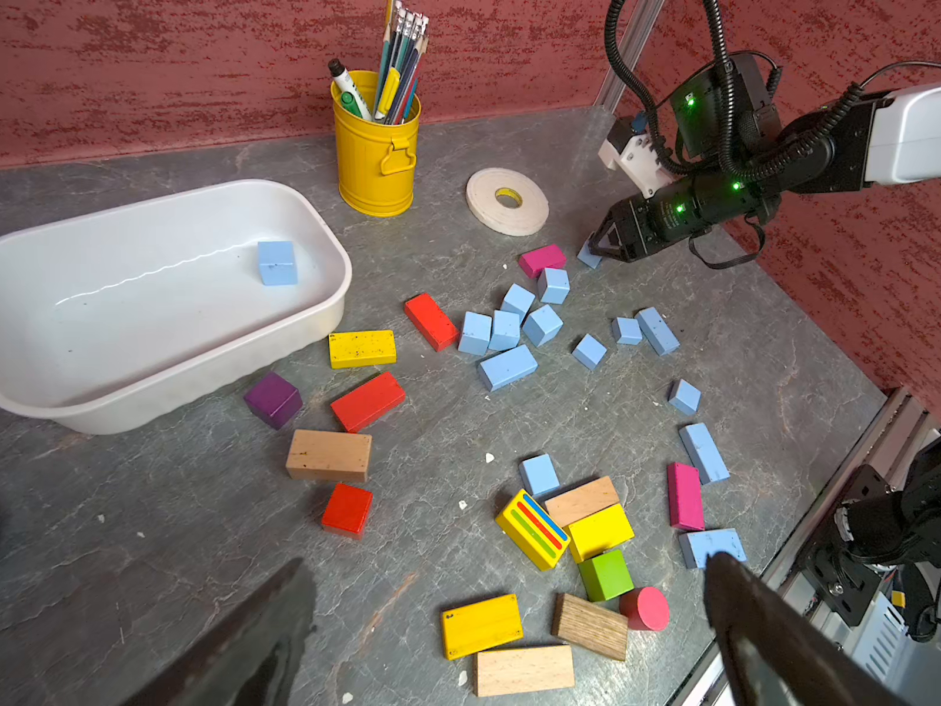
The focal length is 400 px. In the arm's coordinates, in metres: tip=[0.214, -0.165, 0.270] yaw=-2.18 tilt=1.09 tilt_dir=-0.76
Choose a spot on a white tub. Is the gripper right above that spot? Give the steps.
White tub: pixel (112, 312)
Going straight down, the gripper lands at: (417, 621)
Offset right in the picture ≈ -0.294 m
Offset up in the picture ≈ 0.214 m
Picture right, in the arm's axes = (cos(yaw), sin(yaw)) = (cos(-2.18), sin(-2.18)) = (-0.572, -0.820)
Picture up, in the arm's axes = (-sin(yaw), cos(yaw)) = (0.820, -0.572)
Move = offset right × picture right + offset up × picture up = -0.294 × (-0.572, -0.820) + 0.214 × (0.820, -0.572) = (0.344, 0.119) m
Target = tip + move = (0.214, -0.165) + (0.344, 0.119) = (0.558, -0.046) m
Distance to move = √(0.344² + 0.119²) = 0.364 m
Lined up (within 0.02 m)? 0.364 ≥ 0.02, so no
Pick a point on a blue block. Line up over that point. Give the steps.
Blue block: pixel (508, 366)
Going straight down, the gripper lands at: (417, 621)
Offset right in the picture ≈ 0.067 m
Offset up in the picture ≈ 0.214 m
Picture right, in the arm's axes = (cos(yaw), sin(yaw)) = (cos(-2.18), sin(-2.18)) = (-0.572, -0.820)
Picture up, in the arm's axes = (-sin(yaw), cos(yaw)) = (0.820, -0.572)
Move = offset right × picture right + offset up × picture up = 0.067 × (-0.572, -0.820) + 0.214 × (0.820, -0.572) = (0.137, -0.177) m
Target = tip + move = (0.214, -0.165) + (0.137, -0.177) = (0.351, -0.342) m
Distance to move = √(0.137² + (-0.177)²) = 0.224 m
Lined up already (within 0.02 m)? 0.224 ≥ 0.02, so no
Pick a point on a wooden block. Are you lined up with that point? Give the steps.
Wooden block: pixel (535, 668)
Going straight down, the gripper lands at: (417, 621)
Offset right in the picture ≈ 0.089 m
Offset up in the picture ≈ -0.028 m
Picture right, in the arm's axes = (cos(yaw), sin(yaw)) = (cos(-2.18), sin(-2.18)) = (-0.572, -0.820)
Picture up, in the arm's axes = (-sin(yaw), cos(yaw)) = (0.820, -0.572)
Move = offset right × picture right + offset up × picture up = 0.089 × (-0.572, -0.820) + (-0.028) × (0.820, -0.572) = (-0.074, -0.057) m
Target = tip + move = (0.214, -0.165) + (-0.074, -0.057) = (0.140, -0.222) m
Distance to move = √((-0.074)² + (-0.057)²) = 0.093 m
Lined up (within 0.02 m)? 0.093 ≥ 0.02, so no
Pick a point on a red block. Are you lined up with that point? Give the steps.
Red block: pixel (379, 395)
Going straight down, the gripper lands at: (417, 621)
Offset right in the picture ≈ -0.057 m
Offset up in the picture ≈ 0.164 m
Picture right, in the arm's axes = (cos(yaw), sin(yaw)) = (cos(-2.18), sin(-2.18)) = (-0.572, -0.820)
Picture up, in the arm's axes = (-sin(yaw), cos(yaw)) = (0.820, -0.572)
Move = offset right × picture right + offset up × picture up = -0.057 × (-0.572, -0.820) + 0.164 × (0.820, -0.572) = (0.167, -0.047) m
Target = tip + move = (0.214, -0.165) + (0.167, -0.047) = (0.381, -0.212) m
Distance to move = √(0.167² + (-0.047)²) = 0.173 m
Lined up (within 0.02 m)? 0.173 ≥ 0.02, so no
